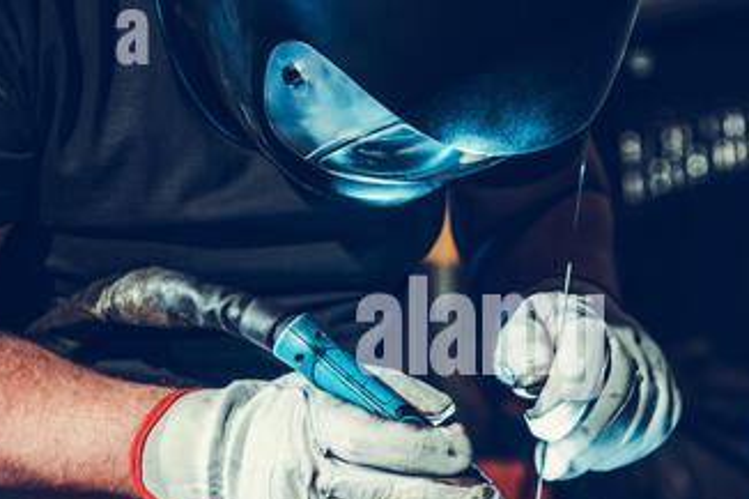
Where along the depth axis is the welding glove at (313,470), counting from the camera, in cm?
110.7cm.
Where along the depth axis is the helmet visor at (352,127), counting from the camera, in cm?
112.8cm.
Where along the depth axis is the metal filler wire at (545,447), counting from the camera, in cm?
131.6cm.
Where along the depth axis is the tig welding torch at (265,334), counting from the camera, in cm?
114.2cm.
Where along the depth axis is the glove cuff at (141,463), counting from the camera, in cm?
116.0cm.
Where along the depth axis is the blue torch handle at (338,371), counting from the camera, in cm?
111.4cm.
